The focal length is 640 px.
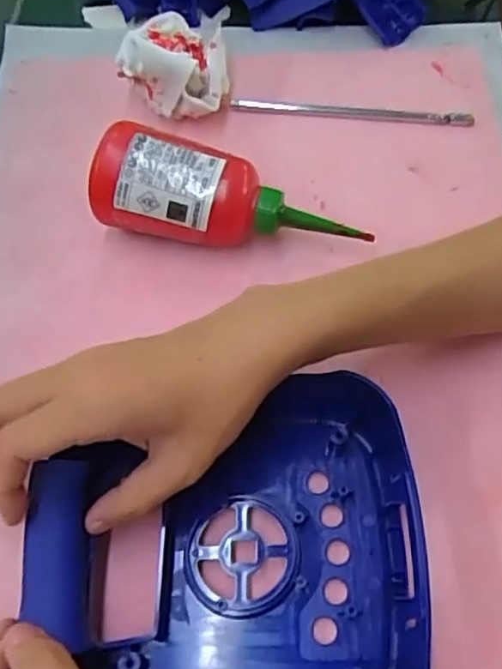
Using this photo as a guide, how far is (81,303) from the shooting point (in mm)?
401

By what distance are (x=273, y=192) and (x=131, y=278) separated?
10.3 cm

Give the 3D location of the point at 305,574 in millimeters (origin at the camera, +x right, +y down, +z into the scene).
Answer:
(27, 118, 315)

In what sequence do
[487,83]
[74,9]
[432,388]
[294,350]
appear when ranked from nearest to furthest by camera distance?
1. [294,350]
2. [432,388]
3. [487,83]
4. [74,9]

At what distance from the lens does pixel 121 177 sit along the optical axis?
0.377 metres

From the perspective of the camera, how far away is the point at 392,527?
324mm

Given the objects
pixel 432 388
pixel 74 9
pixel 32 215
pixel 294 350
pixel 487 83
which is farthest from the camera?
pixel 74 9

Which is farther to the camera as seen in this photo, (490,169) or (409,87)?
(409,87)

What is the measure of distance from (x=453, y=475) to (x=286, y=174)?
232 millimetres

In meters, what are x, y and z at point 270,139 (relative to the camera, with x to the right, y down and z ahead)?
(0.015, -0.142, 0.465)

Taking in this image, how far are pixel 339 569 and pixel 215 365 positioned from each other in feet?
0.402

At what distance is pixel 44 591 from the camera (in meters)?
0.286

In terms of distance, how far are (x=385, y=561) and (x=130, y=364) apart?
159mm

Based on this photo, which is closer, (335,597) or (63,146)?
(335,597)

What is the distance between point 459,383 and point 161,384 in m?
0.182

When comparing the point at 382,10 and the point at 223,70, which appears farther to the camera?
the point at 382,10

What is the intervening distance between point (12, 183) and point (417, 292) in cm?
28.4

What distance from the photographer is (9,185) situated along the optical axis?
0.438 meters

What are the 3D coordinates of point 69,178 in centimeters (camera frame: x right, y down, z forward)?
(-12.5, -10.8, 45.1)

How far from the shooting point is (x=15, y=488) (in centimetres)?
27.8

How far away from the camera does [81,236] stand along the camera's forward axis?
422mm

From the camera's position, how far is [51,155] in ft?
1.511

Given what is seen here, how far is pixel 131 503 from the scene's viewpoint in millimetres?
294
